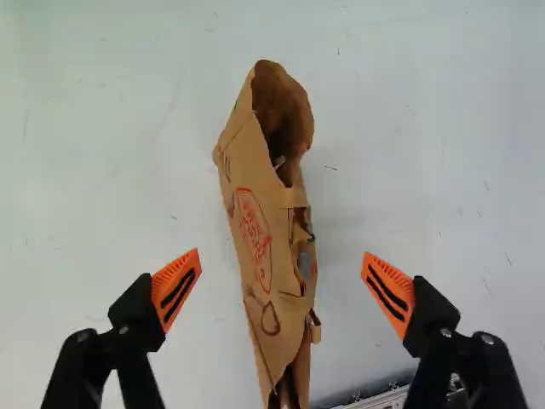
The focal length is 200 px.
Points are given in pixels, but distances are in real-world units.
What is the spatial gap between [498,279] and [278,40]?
803 millimetres

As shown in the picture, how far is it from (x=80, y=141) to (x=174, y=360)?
0.655 metres

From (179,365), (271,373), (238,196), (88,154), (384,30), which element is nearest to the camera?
(271,373)

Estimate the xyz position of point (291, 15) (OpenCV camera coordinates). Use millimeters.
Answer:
(26, -446, 450)

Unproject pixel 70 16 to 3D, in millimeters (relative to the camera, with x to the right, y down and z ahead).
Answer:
(-524, -492, 469)

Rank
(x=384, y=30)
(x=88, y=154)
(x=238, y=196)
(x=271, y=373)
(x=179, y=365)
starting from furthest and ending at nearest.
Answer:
1. (x=179, y=365)
2. (x=88, y=154)
3. (x=384, y=30)
4. (x=238, y=196)
5. (x=271, y=373)

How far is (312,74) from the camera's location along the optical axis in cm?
46.5

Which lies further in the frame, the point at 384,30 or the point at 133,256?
the point at 133,256

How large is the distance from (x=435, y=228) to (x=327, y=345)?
1.367ft

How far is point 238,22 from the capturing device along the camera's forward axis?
1.499ft

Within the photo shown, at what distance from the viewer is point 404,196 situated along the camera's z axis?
0.493 metres

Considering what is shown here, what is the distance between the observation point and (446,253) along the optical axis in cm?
50.6

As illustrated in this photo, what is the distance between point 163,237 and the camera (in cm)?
53.7

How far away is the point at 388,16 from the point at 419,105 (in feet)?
0.680

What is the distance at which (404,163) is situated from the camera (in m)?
0.482

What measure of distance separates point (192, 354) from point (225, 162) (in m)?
0.579

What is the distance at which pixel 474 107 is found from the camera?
45.8 centimetres

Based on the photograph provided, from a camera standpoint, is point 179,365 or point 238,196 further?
point 179,365

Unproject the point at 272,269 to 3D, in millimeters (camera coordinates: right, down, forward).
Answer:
(-9, 72, 260)

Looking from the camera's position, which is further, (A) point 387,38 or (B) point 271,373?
(A) point 387,38

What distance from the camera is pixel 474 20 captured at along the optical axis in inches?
16.99

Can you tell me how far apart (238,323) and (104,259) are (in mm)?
411

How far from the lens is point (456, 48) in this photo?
0.442 m
